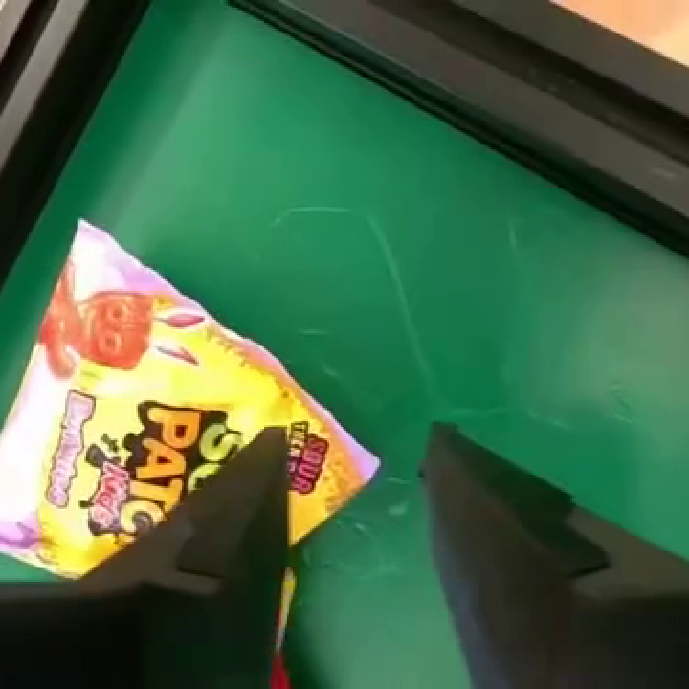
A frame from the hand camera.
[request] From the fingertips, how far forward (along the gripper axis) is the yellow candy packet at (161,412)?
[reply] Something like 14 millimetres.
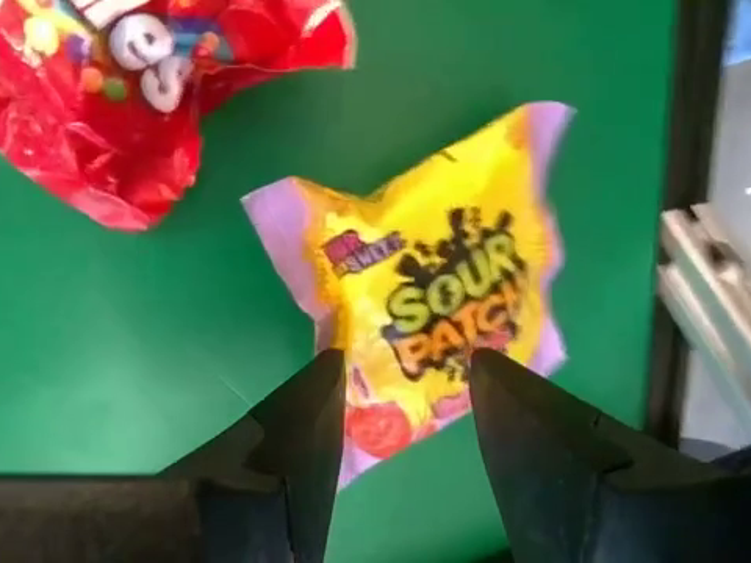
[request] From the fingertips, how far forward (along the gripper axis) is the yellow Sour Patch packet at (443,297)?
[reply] Something like 7 millimetres.
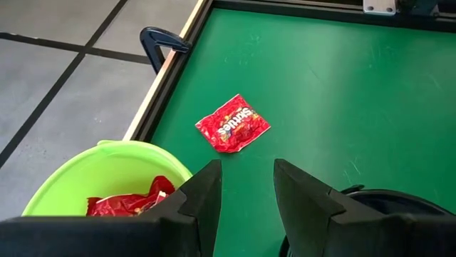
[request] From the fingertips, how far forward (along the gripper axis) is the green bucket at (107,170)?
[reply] Something like 103 millimetres.
